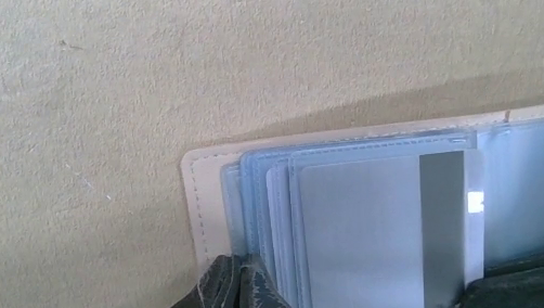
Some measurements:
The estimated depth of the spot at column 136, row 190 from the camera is 6 inches.
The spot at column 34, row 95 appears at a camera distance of 5 inches.
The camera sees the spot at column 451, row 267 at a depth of 6 inches.
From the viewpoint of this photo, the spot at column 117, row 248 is 6 inches away.
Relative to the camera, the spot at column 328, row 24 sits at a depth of 6 inches.
